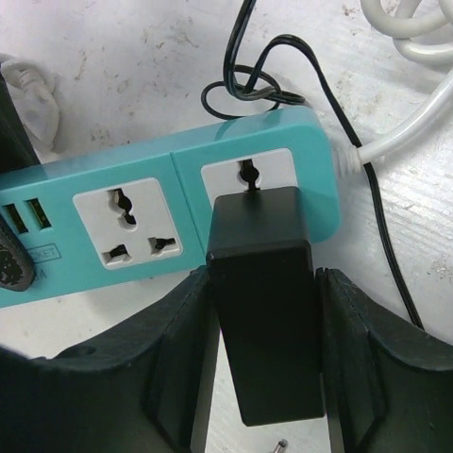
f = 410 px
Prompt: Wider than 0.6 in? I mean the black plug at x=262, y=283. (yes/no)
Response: Yes

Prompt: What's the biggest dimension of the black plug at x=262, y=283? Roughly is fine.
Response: It comes to about 8 cm.

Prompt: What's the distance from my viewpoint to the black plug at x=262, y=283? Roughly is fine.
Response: Roughly 12 cm.

